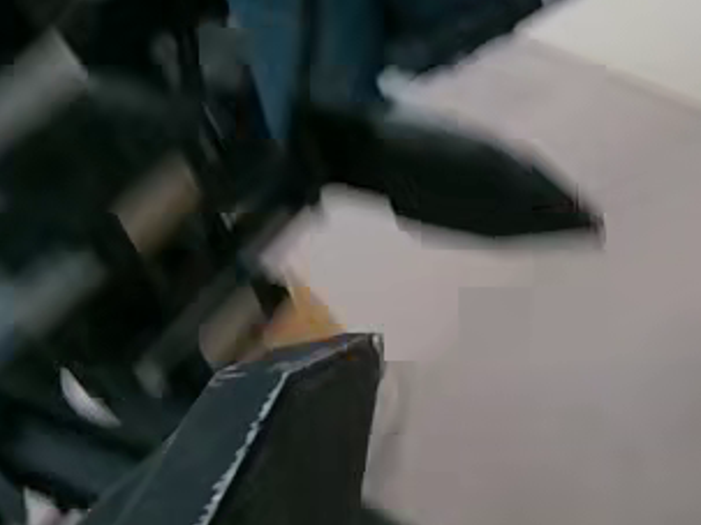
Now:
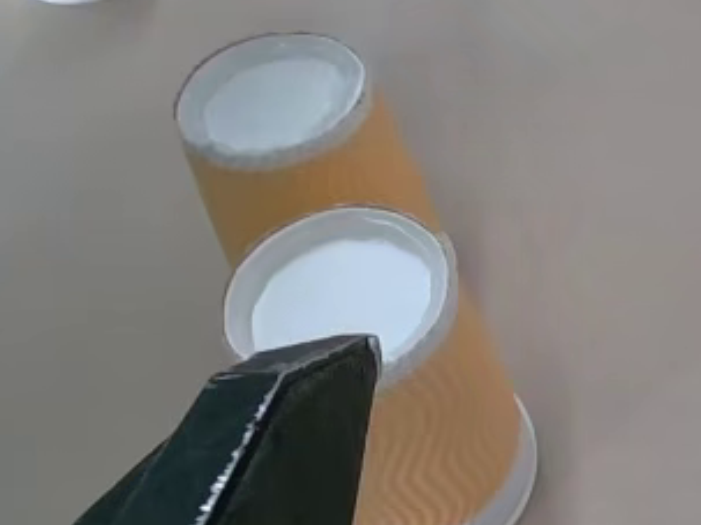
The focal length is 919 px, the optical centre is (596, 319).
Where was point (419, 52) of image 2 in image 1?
out of view
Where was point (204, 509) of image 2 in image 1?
on the gripper
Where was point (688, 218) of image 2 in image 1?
out of view
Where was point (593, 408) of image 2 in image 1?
out of view
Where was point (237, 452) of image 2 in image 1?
on the gripper
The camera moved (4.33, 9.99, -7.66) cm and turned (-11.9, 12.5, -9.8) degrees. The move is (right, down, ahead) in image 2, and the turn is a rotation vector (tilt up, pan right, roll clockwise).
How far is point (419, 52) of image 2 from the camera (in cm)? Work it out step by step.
Same point in image 1: out of view, so can't triangulate
Depth ≈ 38.4 cm
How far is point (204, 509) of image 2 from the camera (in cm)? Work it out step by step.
Same point in image 1: it moves with the camera, so can't triangulate
Depth ≈ 6.2 cm
